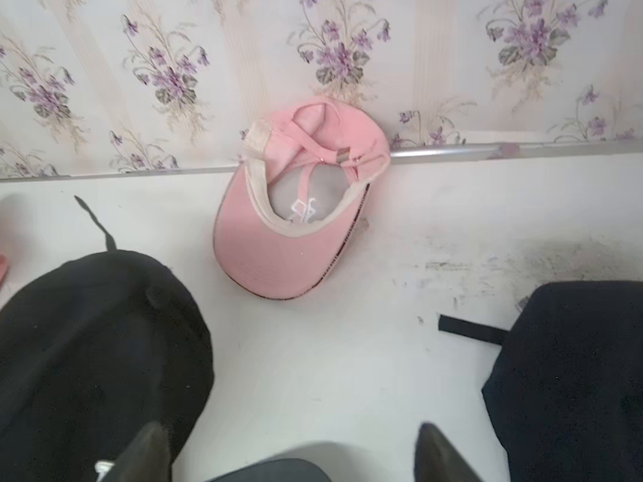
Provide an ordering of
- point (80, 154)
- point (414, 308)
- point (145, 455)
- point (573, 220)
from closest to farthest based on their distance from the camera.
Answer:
point (145, 455), point (414, 308), point (573, 220), point (80, 154)

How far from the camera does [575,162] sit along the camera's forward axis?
0.513 m

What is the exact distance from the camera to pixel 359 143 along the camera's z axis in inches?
20.54

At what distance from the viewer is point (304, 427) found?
14.53 inches

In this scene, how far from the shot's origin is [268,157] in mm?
531

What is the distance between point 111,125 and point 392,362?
523 mm

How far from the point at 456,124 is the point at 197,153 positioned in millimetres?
386

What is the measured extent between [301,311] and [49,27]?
47.8 centimetres

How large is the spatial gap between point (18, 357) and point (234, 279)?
0.813 ft

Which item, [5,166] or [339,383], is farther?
[5,166]

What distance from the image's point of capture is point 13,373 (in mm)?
208

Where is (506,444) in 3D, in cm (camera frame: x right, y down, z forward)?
(14.3, 14.8, 33.8)

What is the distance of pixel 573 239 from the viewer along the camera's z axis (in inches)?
17.78

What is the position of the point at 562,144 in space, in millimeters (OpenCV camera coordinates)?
(311, -120, 551)

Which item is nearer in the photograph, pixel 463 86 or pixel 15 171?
pixel 463 86

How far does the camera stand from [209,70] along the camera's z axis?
0.519 m

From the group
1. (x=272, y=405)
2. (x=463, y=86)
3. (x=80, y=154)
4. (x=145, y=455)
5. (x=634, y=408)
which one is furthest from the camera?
(x=80, y=154)

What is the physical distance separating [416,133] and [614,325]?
0.365m

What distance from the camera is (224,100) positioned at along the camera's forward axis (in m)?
0.549

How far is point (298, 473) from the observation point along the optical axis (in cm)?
33.9

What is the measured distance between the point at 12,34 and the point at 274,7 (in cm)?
36.4

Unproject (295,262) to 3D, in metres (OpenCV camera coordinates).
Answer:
(-0.032, 0.022, 0.455)

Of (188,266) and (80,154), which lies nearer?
(188,266)
